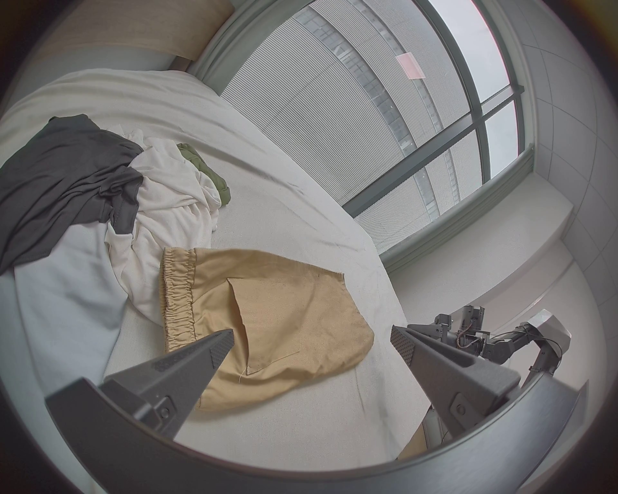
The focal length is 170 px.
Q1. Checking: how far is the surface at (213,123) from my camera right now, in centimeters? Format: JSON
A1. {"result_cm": 44.6}

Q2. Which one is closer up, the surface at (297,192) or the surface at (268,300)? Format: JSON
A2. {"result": "surface at (268,300)"}

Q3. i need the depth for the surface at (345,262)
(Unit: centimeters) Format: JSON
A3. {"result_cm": 66.0}

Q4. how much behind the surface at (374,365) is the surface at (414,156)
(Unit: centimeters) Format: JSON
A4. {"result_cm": 74.7}

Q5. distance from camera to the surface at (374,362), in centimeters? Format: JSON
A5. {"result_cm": 40.0}

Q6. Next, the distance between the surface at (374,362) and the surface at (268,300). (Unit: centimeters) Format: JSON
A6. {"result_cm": 39.5}

